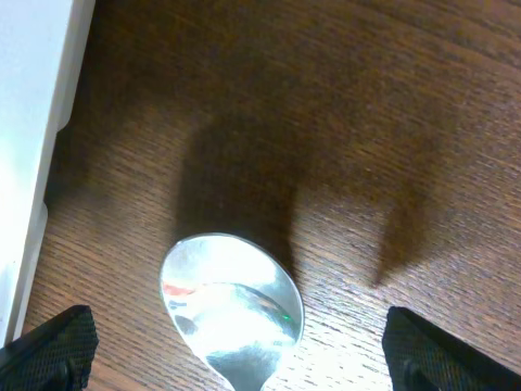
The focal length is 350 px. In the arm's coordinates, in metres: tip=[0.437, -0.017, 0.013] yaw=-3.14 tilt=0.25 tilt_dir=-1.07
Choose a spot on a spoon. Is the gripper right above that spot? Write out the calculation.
Spoon: pixel (233, 303)
Spot straight below the gripper: (240, 298)
Gap right in the image ≈ -0.002 m
Gap up in the image ≈ -0.002 m
Image right, in the arm's axes = (cos(yaw), sin(yaw)) = (cos(-3.14), sin(-3.14)) = (-1.000, -0.002)
Image up, in the arm's axes = (-sin(yaw), cos(yaw)) = (0.002, -1.000)
Move = gap right × image right + gap up × image up = -0.002 × (-1.000, -0.002) + (-0.002) × (0.002, -1.000) = (0.002, 0.002) m
New position = tip + move = (0.437, -0.017) + (0.002, 0.002) = (0.439, -0.015) m
Distance to move = √(0.002² + 0.002²) = 0.003 m
Lined up (within 0.02 m)? 0.003 < 0.02, so yes
